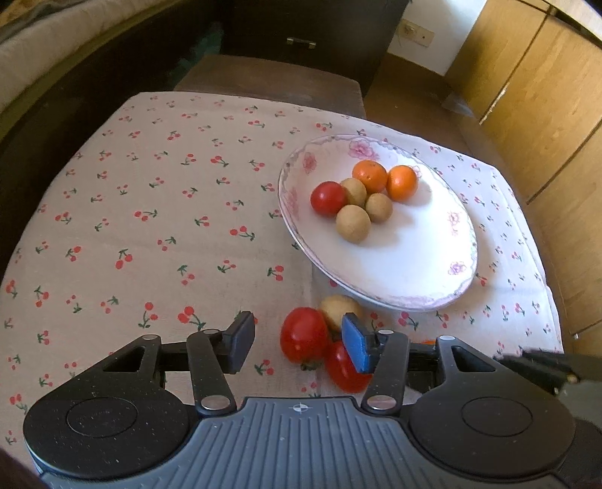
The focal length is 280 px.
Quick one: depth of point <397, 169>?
About 24.5 cm
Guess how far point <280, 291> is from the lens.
About 19.5 cm
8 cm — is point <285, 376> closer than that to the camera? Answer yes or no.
No
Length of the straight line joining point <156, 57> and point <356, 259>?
About 50.8 cm
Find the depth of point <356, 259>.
About 21.6 cm
